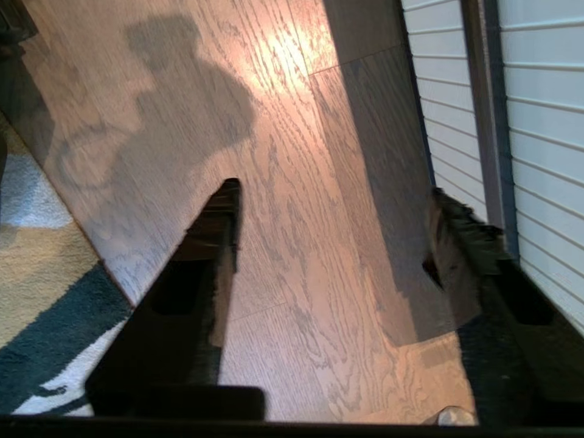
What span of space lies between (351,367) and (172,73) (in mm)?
546

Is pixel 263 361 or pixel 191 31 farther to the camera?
pixel 263 361

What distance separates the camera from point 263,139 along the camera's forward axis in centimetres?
51.4

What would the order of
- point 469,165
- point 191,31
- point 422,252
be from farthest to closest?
1. point 422,252
2. point 191,31
3. point 469,165

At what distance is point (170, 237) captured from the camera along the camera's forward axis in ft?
1.80

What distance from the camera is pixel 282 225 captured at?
56.4 centimetres

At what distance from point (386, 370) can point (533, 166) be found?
1.793 feet

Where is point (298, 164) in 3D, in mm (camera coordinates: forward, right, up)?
(533, 10, 73)

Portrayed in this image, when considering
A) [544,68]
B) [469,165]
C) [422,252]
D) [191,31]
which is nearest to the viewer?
[544,68]

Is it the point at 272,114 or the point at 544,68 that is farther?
the point at 272,114

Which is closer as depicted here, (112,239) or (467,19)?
(467,19)

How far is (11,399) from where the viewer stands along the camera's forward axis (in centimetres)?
60.3

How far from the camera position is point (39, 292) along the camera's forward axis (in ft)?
1.79

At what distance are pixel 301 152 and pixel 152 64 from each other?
210 mm

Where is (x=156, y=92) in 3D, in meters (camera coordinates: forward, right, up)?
(0.480, -0.165, 0.154)

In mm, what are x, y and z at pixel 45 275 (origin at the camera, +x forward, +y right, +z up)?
(540, -338, -78)

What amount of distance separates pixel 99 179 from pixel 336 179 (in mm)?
313

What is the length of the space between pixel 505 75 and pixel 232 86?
328mm

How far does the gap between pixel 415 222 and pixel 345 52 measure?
26.5 centimetres

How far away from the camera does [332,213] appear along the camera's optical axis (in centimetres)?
56.7

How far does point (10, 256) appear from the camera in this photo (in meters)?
0.52

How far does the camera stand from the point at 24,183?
1.615 feet

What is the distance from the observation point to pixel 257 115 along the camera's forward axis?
1.650ft
